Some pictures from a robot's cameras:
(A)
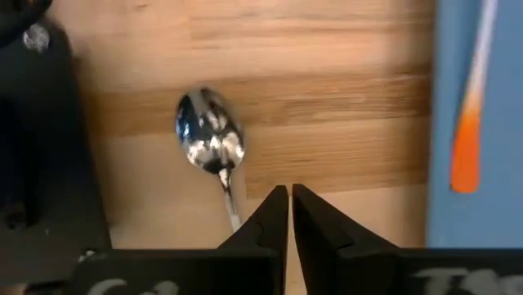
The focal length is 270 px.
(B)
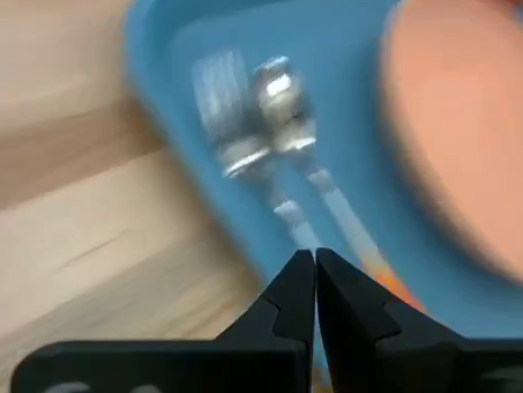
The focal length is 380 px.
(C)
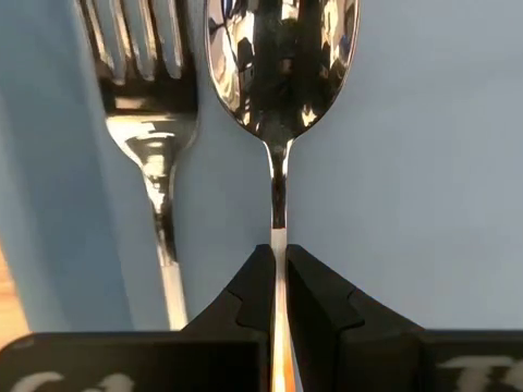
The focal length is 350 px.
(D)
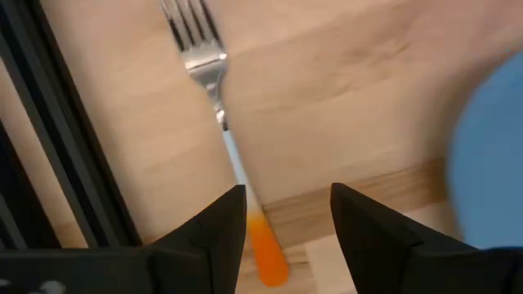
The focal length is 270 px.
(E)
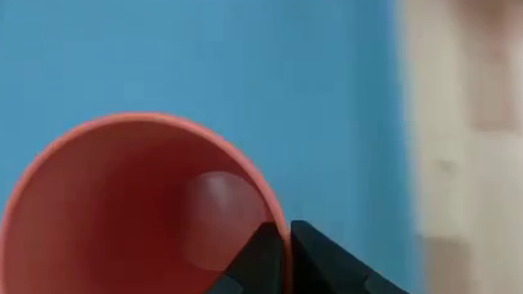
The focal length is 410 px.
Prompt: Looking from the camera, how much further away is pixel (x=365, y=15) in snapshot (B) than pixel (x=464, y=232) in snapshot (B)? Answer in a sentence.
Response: The offset in depth of pixel (x=365, y=15) in snapshot (B) relative to pixel (x=464, y=232) in snapshot (B) is 71 mm.

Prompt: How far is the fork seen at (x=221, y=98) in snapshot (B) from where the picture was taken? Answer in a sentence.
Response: The fork seen at (x=221, y=98) in snapshot (B) appears at a camera distance of 206 mm.

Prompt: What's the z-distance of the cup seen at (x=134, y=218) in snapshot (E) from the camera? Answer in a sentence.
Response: From where the picture was taken, the cup seen at (x=134, y=218) in snapshot (E) is about 142 mm away.

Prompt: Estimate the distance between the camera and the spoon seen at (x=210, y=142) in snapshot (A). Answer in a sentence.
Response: The distance between the lens and the spoon seen at (x=210, y=142) in snapshot (A) is 124 mm.

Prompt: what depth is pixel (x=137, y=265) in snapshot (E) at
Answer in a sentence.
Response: The scene depth at pixel (x=137, y=265) in snapshot (E) is 141 mm.

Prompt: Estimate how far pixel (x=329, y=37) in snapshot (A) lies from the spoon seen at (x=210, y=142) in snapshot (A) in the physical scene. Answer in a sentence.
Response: Between the spoon seen at (x=210, y=142) in snapshot (A) and pixel (x=329, y=37) in snapshot (A), the distance is 84 mm.

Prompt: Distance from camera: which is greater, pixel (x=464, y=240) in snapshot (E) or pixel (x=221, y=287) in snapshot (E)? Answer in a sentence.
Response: Between pixel (x=221, y=287) in snapshot (E) and pixel (x=464, y=240) in snapshot (E), the one that lies farther from the camera is pixel (x=464, y=240) in snapshot (E).

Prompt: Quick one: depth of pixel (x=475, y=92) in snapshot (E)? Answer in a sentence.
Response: Pixel (x=475, y=92) in snapshot (E) is at a depth of 281 mm.

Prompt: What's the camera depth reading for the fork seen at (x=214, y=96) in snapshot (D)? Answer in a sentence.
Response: The image puts the fork seen at (x=214, y=96) in snapshot (D) at a depth of 163 mm.

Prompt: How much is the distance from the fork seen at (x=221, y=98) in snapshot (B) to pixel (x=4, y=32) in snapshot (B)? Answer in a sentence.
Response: The direct distance between the fork seen at (x=221, y=98) in snapshot (B) and pixel (x=4, y=32) in snapshot (B) works out to 102 mm.

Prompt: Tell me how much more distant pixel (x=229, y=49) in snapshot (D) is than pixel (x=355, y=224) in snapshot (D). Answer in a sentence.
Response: With pixel (x=355, y=224) in snapshot (D) set to zero depth, pixel (x=229, y=49) in snapshot (D) sits at 77 mm.

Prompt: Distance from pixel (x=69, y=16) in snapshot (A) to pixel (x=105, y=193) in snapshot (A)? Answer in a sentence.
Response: From pixel (x=105, y=193) in snapshot (A) to pixel (x=69, y=16) in snapshot (A) it is 89 mm.

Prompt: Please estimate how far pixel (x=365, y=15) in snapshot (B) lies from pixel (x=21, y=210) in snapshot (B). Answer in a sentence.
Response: From pixel (x=365, y=15) in snapshot (B) to pixel (x=21, y=210) in snapshot (B) it is 281 mm.

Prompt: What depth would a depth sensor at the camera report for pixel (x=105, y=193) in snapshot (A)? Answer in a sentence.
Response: Pixel (x=105, y=193) in snapshot (A) has a depth from the camera of 144 mm.

